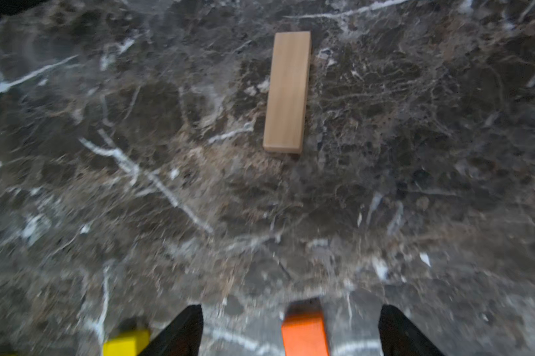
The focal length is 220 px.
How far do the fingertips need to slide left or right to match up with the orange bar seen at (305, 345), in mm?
10 mm to the right
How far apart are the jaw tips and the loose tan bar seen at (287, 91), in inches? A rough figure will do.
6 in
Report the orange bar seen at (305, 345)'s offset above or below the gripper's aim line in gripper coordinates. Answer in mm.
68 mm down
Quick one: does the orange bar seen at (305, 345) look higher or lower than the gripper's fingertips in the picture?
lower
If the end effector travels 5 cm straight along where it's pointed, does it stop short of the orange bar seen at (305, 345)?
nope
